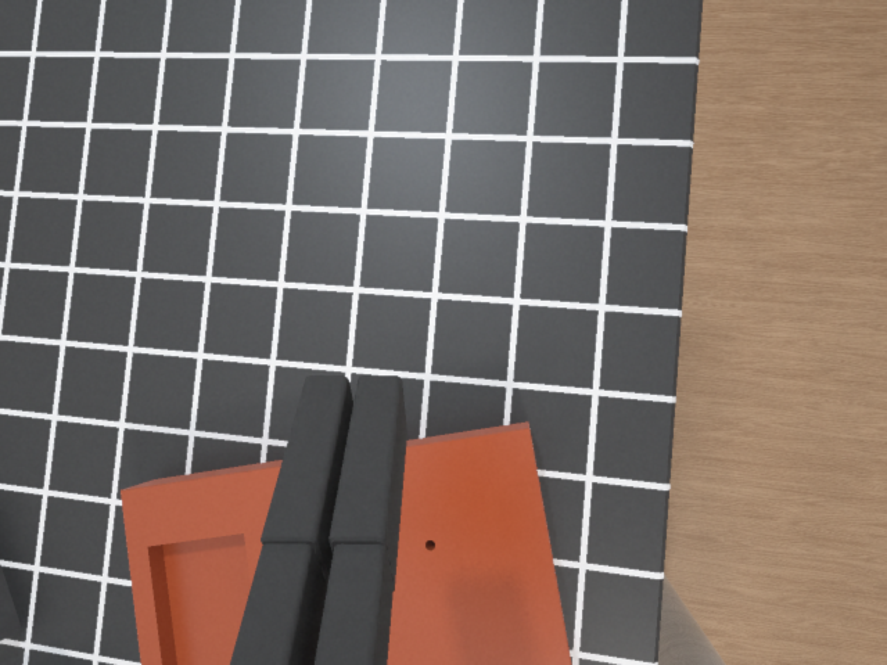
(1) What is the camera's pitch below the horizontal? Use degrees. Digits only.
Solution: 81
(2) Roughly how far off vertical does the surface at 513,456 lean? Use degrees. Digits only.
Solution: 90
